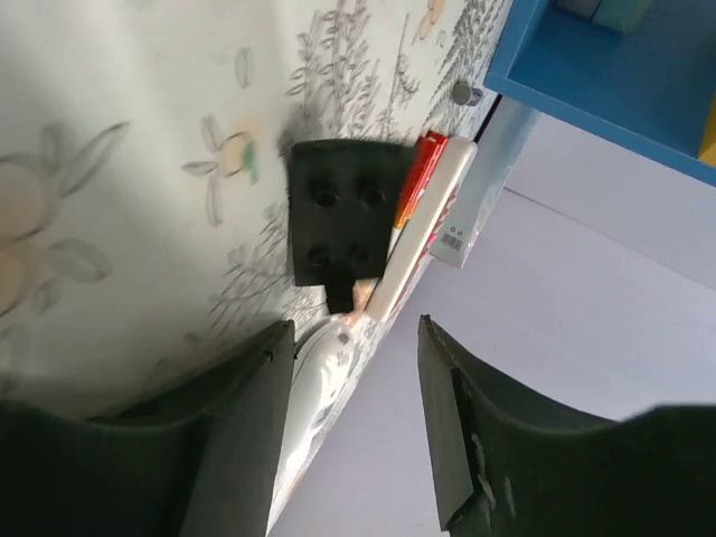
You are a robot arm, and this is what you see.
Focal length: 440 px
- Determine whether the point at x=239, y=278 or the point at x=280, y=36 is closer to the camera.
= point at x=280, y=36
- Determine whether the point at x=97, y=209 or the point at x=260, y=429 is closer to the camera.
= point at x=97, y=209
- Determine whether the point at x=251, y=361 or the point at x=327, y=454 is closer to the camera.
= point at x=251, y=361
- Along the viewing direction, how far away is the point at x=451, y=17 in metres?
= 0.150
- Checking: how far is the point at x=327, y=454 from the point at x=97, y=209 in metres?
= 0.604
